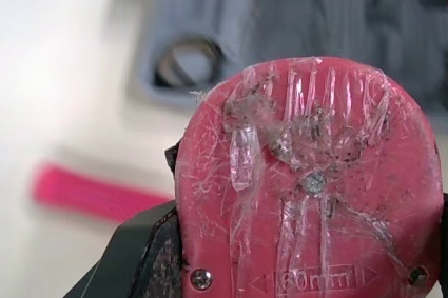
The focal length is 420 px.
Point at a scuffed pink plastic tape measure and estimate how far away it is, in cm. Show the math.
Location: (311, 196)
Edges: (177, 198), (440, 183)
Size in pixels = sqrt((440 - 177)^2 + (198 - 183)^2) = 263 px
Physical size ≈ 5.8 cm
Depth = focal length * physical size / size in pixels = 420 * 5.8 / 263 = 9.3 cm
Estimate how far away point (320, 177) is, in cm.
9.1
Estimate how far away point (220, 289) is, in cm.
8.9
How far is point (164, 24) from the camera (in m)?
0.260
